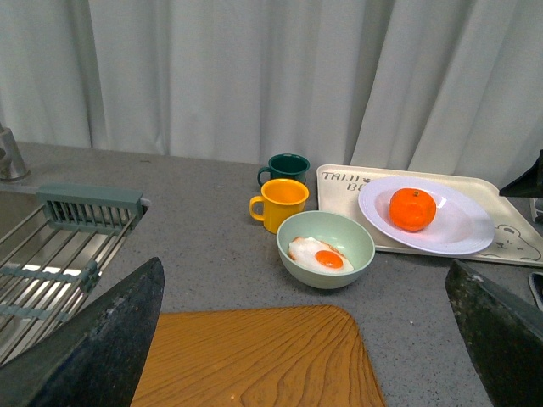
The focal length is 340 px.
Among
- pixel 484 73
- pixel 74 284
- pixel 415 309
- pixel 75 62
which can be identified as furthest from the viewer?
pixel 75 62

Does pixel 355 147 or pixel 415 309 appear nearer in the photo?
pixel 415 309

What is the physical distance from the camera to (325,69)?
2.091 ft

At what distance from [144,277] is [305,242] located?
1.401 feet

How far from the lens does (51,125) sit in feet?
2.528

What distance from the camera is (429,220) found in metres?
0.558

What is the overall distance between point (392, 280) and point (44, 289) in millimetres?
524

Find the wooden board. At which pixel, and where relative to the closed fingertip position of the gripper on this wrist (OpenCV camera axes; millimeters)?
(254, 359), offset (-28, 143, 258)

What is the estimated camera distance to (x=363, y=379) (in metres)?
0.351

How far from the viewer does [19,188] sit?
0.659 metres

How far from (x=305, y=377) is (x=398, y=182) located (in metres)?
0.461

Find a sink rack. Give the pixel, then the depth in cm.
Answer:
[52,254], 58.1 cm

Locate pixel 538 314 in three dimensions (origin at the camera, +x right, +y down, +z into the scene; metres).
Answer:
(0.059, 0.024, 0.075)

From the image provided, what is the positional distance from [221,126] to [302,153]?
0.185 metres

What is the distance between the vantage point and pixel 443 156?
71.4cm

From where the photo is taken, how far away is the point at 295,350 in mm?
373

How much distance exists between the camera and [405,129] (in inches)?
27.71

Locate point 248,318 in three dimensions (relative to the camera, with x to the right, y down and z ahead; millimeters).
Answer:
(-27, 132, 406)

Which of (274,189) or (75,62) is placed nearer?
(274,189)
